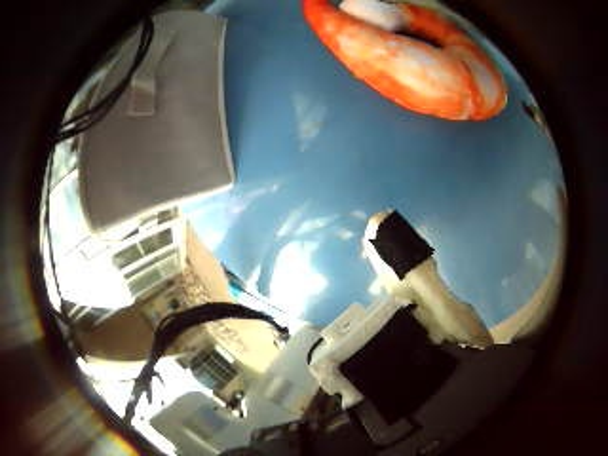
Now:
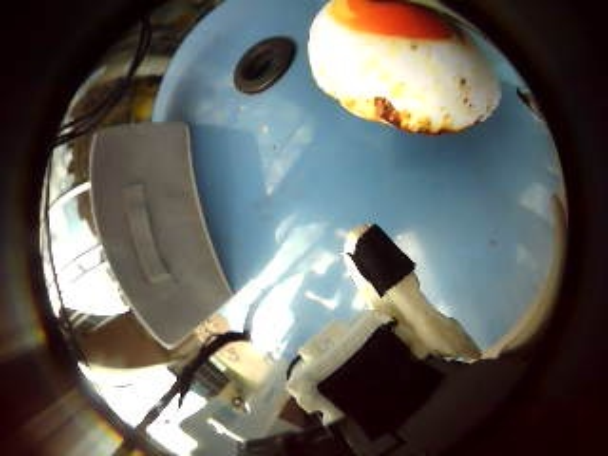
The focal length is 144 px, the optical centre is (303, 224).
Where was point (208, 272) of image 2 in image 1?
[204, 125]
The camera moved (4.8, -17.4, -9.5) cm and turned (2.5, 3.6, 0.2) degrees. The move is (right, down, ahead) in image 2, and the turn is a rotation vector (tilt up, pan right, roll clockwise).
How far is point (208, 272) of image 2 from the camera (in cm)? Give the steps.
Same point in image 1: (204, 125)
Lens distortion: too large to triangulate
Depth by eye ~ 20.1 cm
